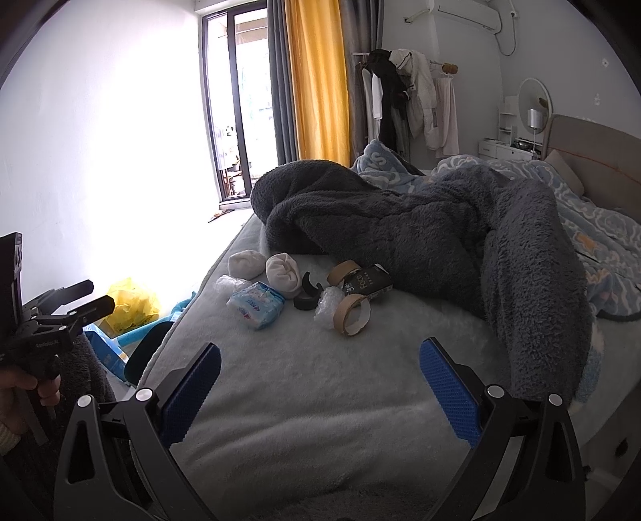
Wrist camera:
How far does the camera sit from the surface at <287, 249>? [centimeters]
50.2cm
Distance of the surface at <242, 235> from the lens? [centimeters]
62.5cm
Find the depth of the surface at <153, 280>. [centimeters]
131.8cm
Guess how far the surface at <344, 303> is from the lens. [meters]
0.289m
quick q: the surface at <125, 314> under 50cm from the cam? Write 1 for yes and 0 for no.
0
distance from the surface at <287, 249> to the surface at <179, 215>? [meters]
1.603m
